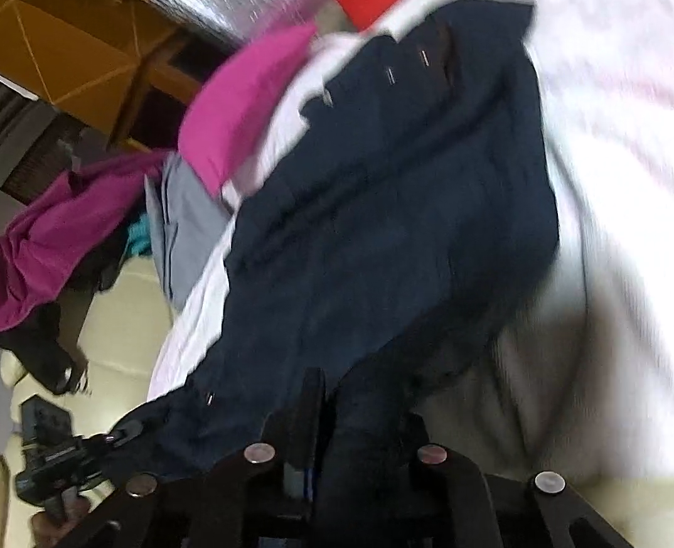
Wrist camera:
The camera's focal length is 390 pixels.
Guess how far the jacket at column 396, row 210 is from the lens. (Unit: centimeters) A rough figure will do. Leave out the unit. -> 29
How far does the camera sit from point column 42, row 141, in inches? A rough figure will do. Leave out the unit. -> 139
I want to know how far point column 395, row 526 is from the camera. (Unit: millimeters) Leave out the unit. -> 66
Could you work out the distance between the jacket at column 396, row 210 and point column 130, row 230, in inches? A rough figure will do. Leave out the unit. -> 34
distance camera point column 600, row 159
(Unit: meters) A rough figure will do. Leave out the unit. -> 0.18
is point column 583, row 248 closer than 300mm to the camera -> yes
